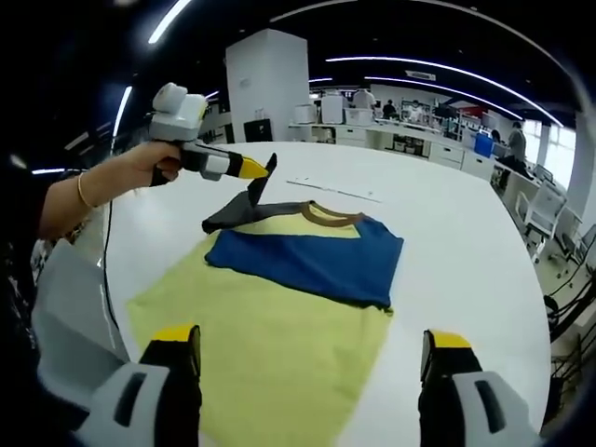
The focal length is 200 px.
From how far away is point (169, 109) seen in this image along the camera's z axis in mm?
149

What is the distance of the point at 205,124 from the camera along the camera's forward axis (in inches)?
180.93

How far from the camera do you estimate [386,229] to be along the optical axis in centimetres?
35.2

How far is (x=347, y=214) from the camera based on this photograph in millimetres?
404

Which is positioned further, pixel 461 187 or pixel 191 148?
pixel 461 187

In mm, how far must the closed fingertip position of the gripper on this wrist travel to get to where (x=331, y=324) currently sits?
100

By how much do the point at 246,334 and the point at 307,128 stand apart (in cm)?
327.0

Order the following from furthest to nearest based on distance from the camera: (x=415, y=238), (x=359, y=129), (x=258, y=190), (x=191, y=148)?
(x=359, y=129), (x=415, y=238), (x=258, y=190), (x=191, y=148)

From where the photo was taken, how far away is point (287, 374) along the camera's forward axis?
16.7 cm

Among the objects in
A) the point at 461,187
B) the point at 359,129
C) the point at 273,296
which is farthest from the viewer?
the point at 359,129

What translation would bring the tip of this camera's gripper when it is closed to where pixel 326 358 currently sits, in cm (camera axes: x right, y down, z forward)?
(0.9, 7.3, 5.3)

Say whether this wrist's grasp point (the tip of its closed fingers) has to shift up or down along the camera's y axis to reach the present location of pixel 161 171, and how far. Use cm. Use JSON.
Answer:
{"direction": "up", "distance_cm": 14.2}

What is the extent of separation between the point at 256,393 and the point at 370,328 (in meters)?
0.146

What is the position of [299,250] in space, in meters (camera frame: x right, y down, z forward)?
(-0.013, 0.019, 0.319)

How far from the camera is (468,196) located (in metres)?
0.490

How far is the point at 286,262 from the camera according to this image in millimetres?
298

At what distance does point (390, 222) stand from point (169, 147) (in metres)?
0.404

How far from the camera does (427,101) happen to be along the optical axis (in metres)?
3.937

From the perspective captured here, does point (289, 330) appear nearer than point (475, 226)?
Yes

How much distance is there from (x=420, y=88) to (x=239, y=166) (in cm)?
673.0

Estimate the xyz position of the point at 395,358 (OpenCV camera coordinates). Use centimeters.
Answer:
(9.7, 13.2, 17.1)

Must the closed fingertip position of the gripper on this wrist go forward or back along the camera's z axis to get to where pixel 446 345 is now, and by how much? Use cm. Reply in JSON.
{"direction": "back", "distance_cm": 5.7}

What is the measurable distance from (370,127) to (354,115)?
23.6 cm

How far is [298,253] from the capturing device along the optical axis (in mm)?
312

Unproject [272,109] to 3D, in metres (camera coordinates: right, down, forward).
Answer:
(-0.521, -1.923, 2.442)

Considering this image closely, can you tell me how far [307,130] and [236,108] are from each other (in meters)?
1.294

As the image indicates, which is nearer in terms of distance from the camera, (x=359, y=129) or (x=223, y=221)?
(x=223, y=221)
